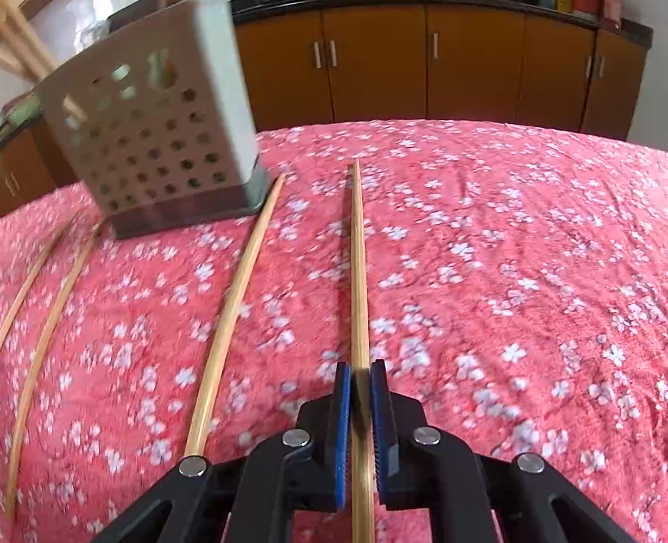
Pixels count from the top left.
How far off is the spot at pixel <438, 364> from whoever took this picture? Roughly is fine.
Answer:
0.13m
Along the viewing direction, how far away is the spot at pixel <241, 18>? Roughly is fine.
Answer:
0.93m
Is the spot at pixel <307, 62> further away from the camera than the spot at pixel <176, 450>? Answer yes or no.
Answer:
Yes
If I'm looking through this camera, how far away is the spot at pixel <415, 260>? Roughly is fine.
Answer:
0.17m
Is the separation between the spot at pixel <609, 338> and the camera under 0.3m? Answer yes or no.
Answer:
Yes
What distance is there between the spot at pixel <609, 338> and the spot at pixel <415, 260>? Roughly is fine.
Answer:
0.11m
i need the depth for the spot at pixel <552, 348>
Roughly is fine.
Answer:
0.12m
